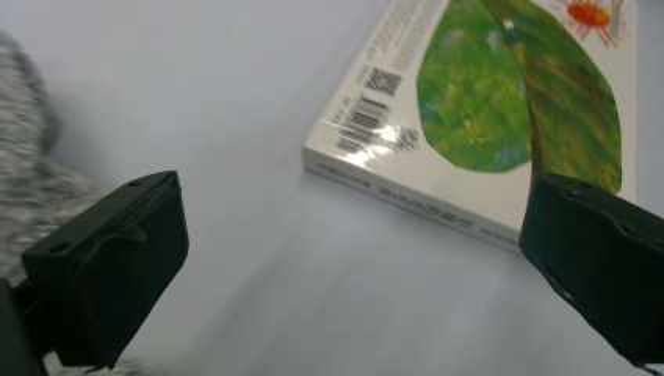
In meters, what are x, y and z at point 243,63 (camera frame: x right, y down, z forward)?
(-0.048, -0.068, 0.184)

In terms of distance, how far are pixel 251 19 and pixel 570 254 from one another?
199 millimetres

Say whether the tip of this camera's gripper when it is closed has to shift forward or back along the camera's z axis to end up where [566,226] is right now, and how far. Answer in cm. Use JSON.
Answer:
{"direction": "back", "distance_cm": 3.9}

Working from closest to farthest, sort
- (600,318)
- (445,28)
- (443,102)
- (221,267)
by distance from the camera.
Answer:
(600,318), (221,267), (443,102), (445,28)

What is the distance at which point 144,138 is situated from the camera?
161 millimetres

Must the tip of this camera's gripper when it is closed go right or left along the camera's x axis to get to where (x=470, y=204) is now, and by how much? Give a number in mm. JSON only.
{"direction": "right", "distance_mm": 44}

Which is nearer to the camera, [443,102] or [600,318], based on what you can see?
[600,318]

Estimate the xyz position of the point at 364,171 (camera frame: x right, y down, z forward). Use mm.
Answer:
(13, -7, 138)

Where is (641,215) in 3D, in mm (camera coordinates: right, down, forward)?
(59, 5, 64)

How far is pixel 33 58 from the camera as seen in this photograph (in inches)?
7.30

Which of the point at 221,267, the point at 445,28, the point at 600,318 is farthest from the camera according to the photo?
the point at 445,28

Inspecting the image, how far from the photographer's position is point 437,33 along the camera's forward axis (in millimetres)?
176

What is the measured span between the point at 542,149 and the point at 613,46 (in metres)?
0.091

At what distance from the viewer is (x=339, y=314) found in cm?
12.5

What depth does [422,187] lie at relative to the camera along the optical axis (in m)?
0.134

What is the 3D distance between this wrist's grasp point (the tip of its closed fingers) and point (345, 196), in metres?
0.036

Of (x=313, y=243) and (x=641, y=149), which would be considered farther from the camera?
(x=641, y=149)

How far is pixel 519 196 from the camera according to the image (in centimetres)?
13.4

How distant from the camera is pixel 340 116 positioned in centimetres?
14.9

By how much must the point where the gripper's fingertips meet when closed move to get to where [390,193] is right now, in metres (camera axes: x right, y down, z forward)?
(0.014, 0.000, 0.029)

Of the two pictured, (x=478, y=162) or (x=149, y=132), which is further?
(x=149, y=132)

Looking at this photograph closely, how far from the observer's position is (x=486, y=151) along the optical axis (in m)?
0.143

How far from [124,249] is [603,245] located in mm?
91

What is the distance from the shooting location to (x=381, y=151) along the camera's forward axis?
0.141m

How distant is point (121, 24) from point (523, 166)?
229mm
